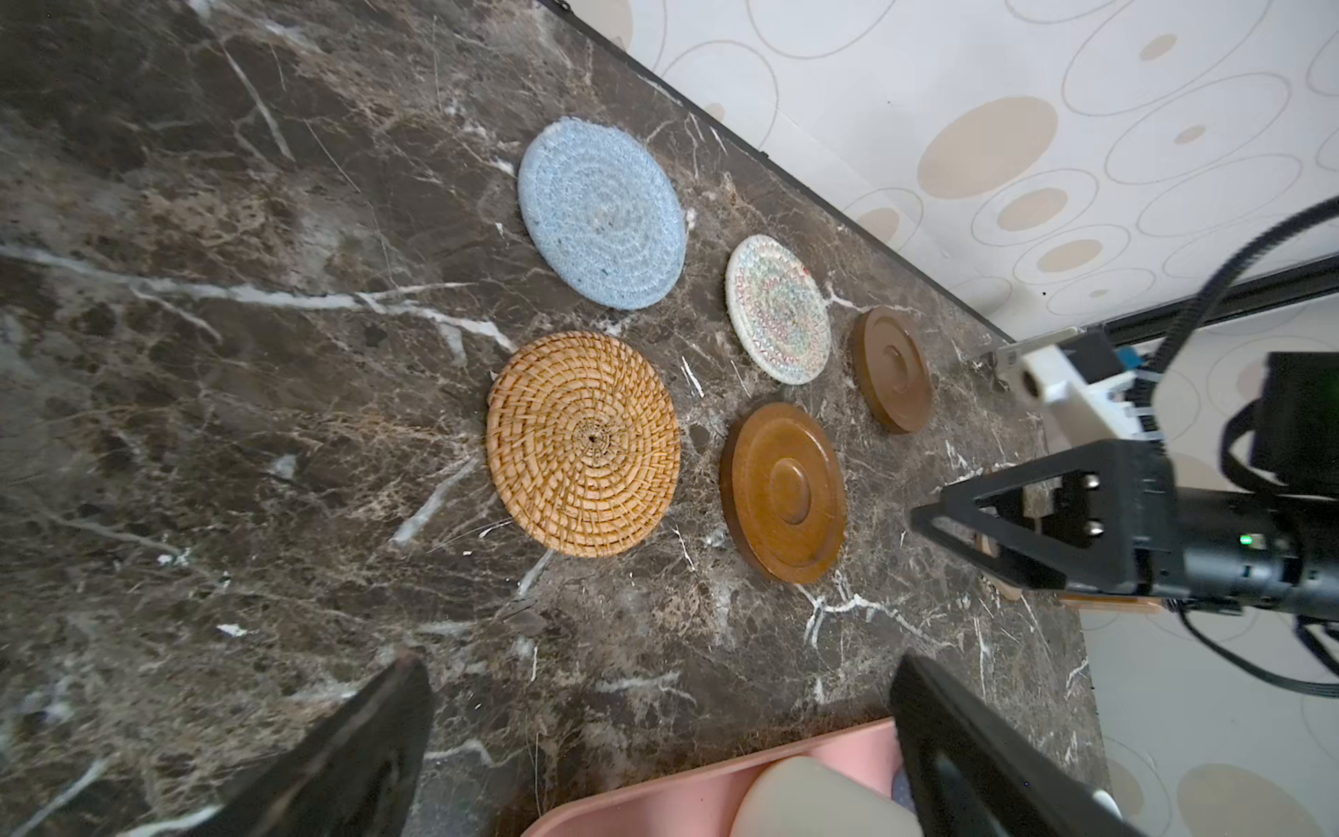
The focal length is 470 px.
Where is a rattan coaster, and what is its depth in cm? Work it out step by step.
Position in the image: (583, 425)
Endpoints: (583, 332), (583, 556)
Apparent span = 556 - 332 = 224 px
Physical span: about 10.4 cm
Distance = focal length * physical span / apparent span = 470 * 10.4 / 224 = 21.8 cm
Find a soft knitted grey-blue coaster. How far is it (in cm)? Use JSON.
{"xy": [602, 213], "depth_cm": 26.3}
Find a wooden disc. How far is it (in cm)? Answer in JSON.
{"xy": [783, 492], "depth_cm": 30.6}
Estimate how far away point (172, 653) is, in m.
0.142
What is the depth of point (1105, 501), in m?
0.224
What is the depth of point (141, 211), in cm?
15.7
